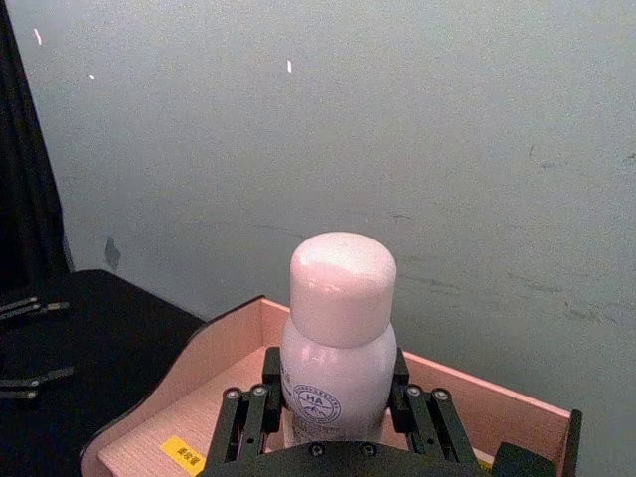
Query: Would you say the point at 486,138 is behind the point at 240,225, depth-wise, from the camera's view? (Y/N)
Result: N
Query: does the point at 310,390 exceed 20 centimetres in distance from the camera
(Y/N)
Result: N
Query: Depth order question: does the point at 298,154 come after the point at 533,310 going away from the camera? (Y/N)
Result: Y
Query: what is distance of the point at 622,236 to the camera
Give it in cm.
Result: 27.0
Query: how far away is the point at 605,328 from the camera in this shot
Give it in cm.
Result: 29.1
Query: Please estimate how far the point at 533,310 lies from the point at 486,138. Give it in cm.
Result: 14.6
